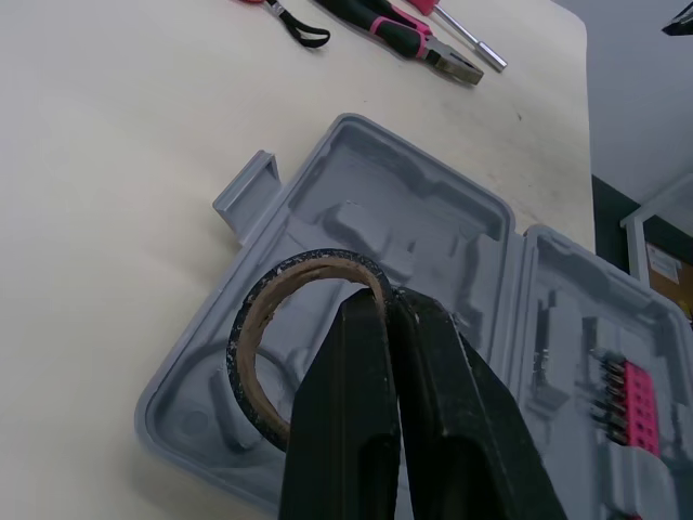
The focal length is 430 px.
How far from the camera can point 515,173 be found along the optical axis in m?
0.317

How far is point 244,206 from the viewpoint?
0.167m

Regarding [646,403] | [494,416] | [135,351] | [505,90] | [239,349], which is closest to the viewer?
[494,416]

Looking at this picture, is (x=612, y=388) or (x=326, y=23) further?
(x=326, y=23)

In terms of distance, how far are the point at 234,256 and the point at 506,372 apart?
5.12 inches

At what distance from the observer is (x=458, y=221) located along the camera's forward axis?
0.815ft

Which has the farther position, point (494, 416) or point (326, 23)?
point (326, 23)

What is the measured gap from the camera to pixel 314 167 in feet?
0.698

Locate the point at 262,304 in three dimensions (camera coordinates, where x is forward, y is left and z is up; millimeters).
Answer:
(86, 17, -8)

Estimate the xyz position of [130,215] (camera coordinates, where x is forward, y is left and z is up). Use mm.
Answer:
(182, 94, 21)

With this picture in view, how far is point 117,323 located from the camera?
0.514ft

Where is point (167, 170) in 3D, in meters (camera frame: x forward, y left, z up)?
(0.201, 0.086, 0.044)

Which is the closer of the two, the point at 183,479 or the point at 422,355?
the point at 422,355

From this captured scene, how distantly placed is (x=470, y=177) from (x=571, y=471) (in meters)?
0.185

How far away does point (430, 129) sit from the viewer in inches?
12.06

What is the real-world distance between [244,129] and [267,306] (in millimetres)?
174

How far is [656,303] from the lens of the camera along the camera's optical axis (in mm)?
256

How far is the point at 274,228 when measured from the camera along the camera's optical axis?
0.593 ft

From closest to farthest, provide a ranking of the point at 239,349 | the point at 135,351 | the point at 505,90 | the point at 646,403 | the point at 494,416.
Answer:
the point at 494,416 < the point at 239,349 < the point at 135,351 < the point at 646,403 < the point at 505,90

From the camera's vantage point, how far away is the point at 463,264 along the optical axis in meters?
0.226

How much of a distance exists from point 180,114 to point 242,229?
0.098 m

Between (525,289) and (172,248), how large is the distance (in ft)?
0.558

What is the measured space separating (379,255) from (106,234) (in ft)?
0.382
